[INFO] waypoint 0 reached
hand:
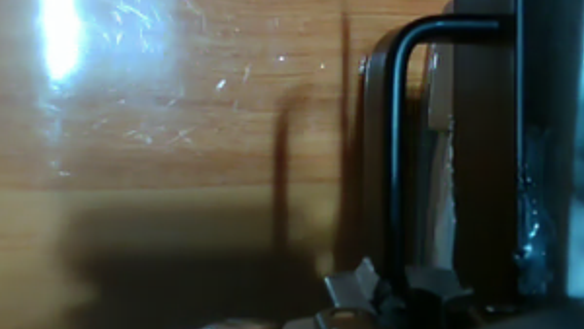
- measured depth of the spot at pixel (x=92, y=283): 35.7cm
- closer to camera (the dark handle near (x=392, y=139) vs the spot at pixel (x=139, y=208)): the dark handle near (x=392, y=139)
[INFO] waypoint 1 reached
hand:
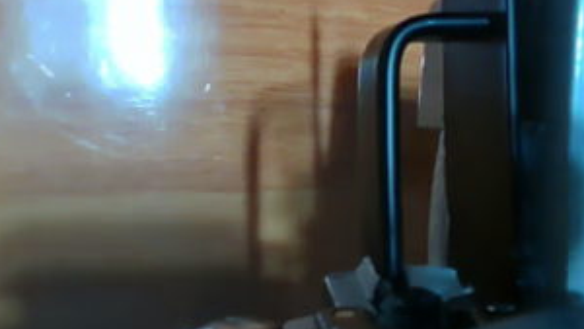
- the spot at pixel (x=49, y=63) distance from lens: 34.8cm
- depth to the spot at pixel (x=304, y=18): 37.2cm
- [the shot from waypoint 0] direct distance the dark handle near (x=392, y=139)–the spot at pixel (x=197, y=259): 21.1cm
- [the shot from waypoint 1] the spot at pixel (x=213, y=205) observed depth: 36.7cm
